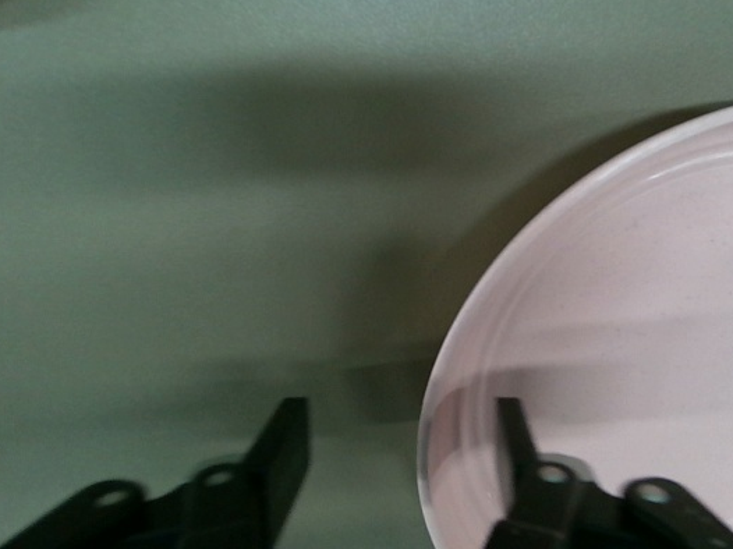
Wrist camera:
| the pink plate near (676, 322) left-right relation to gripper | Right. |
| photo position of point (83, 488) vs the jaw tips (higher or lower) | Lower. |
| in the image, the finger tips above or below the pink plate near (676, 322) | Below. |
